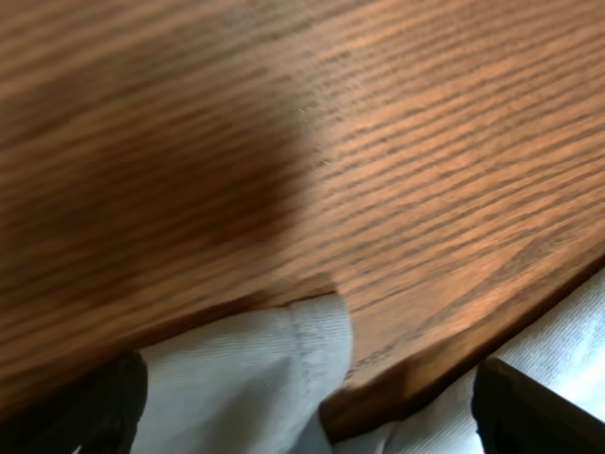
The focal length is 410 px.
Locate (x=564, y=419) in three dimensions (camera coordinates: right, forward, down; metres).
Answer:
(0.042, 0.063, 0.031)

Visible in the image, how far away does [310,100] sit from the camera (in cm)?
11.1

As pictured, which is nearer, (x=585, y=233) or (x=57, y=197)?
(x=57, y=197)

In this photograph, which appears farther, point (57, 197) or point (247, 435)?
point (247, 435)

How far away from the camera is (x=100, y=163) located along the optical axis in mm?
108

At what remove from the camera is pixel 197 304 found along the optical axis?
0.119 metres

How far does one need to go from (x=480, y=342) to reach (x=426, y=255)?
0.037 metres

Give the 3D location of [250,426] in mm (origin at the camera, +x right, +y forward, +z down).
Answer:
(-16, 129, 63)

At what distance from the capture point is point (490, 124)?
118mm

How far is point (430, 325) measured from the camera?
0.425 ft

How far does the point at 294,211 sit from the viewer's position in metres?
0.117

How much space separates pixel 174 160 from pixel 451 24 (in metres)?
0.084

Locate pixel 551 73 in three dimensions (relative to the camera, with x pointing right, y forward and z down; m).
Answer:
(0.073, 0.117, -0.045)

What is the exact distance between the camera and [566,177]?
12.4 centimetres

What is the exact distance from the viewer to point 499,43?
114 mm

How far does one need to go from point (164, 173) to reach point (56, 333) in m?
0.055

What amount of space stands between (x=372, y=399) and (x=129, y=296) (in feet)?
0.268

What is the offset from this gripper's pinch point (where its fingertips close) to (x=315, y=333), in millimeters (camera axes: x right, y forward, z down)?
(2, 29, -2)

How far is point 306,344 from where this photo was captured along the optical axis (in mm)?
125

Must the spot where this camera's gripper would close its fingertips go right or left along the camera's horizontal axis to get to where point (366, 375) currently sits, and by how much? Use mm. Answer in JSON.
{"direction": "right", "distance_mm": 19}

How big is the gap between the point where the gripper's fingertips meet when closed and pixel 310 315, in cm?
2.9

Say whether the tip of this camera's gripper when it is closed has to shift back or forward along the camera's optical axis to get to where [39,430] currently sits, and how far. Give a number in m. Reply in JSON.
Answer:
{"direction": "back", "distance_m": 0.032}

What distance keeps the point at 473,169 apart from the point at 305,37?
6.1 cm
